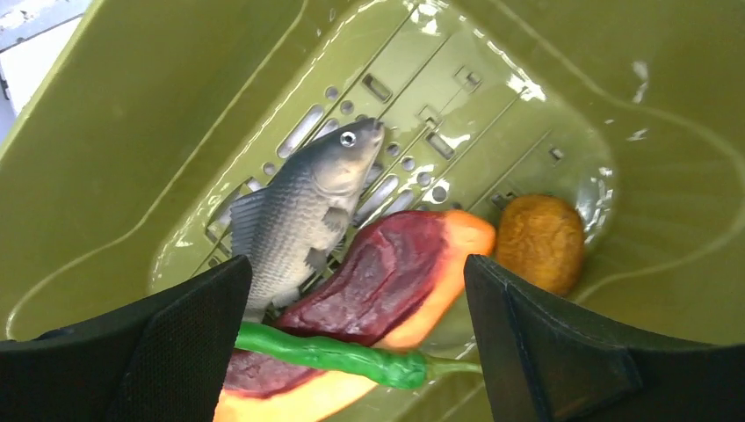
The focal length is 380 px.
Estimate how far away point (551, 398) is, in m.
0.079
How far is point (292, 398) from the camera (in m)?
0.272
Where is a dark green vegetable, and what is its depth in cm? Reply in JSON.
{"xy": [399, 371], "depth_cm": 23.9}
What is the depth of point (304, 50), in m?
0.274
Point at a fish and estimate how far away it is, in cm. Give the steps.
Position in the image: (291, 219)
Edge pixels: (275, 175), (334, 247)
Size in pixels = sqrt((334 - 275)^2 + (247 - 175)^2) = 93 px
Actual size ≈ 6.4 cm
Distance = focal length * actual size / size in pixels = 380 * 6.4 / 93 = 26.2 cm
